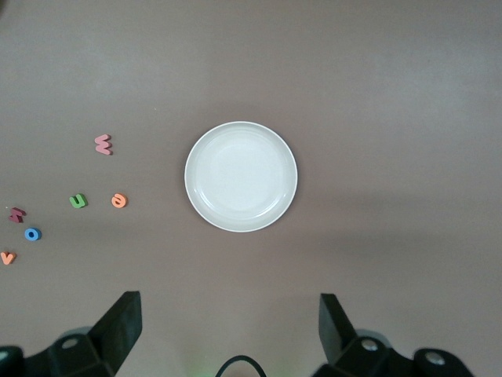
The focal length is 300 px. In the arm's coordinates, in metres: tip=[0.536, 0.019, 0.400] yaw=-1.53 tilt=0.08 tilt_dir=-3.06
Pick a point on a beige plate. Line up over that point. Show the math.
Beige plate: at (241, 176)
Going straight down, the gripper lands at: (244, 179)
Offset right in the image ≈ -0.004 m
Offset up in the image ≈ 0.006 m
Image right, in the arm's axes = (cos(yaw), sin(yaw)) = (cos(-1.53), sin(-1.53)) = (0.041, -0.999)
Image up, in the arm's axes = (-sin(yaw), cos(yaw)) = (0.999, 0.041)
Move = offset right * image right + offset up * image up = -0.004 * (0.041, -0.999) + 0.006 * (0.999, 0.041) = (0.006, 0.004) m
Goal = tip + move = (0.536, 0.019) + (0.006, 0.004) = (0.542, 0.023) m
Length of the move = sqrt(0.006^2 + 0.004^2) = 0.007 m
Lined up before the move (within 0.02 m)? 0.007 < 0.02, so yes
